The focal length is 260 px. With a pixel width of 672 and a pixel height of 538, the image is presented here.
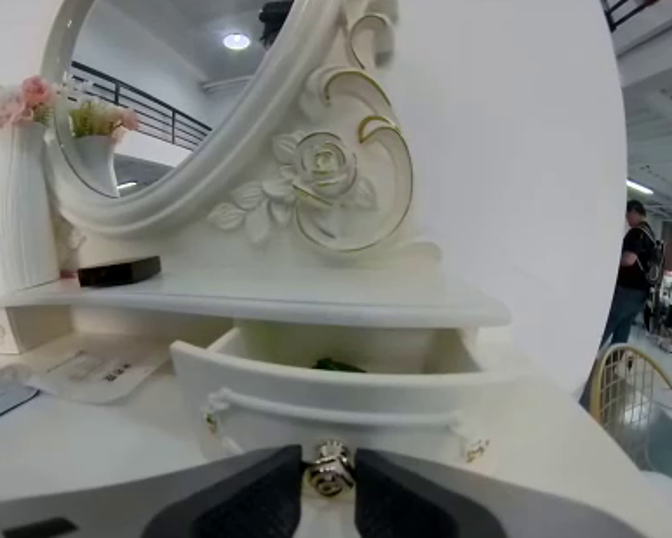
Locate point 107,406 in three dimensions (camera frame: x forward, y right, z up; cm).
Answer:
(16.0, -19.6, -10.5)

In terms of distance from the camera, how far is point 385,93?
0.238 meters

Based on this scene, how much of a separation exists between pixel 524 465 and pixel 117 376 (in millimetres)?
353

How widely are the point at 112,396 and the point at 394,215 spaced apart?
30.8cm

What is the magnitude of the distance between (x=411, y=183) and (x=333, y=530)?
0.880 ft

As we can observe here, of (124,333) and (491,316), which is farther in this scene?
(124,333)

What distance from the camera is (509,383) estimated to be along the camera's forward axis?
9.6 centimetres

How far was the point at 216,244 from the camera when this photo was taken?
11.21 inches

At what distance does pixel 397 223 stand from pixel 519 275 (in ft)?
0.495

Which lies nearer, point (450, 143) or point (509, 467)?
point (509, 467)

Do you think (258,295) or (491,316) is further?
(258,295)

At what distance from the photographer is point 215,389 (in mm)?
111

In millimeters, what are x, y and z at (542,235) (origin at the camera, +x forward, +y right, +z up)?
(253, 227, 46)

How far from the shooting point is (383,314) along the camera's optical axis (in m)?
0.132

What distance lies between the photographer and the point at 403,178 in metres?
0.245

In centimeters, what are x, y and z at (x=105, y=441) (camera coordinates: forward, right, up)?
(12.3, -16.6, -11.2)

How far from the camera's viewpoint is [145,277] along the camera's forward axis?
0.737 ft

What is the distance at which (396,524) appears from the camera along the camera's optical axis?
0.057 meters

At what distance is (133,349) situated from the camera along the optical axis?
0.260 m

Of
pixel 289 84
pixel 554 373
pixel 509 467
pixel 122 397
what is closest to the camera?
pixel 509 467

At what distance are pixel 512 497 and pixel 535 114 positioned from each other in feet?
1.130

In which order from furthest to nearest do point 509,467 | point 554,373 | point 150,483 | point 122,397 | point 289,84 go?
point 554,373 > point 289,84 > point 122,397 > point 509,467 > point 150,483

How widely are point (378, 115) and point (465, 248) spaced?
15.4cm
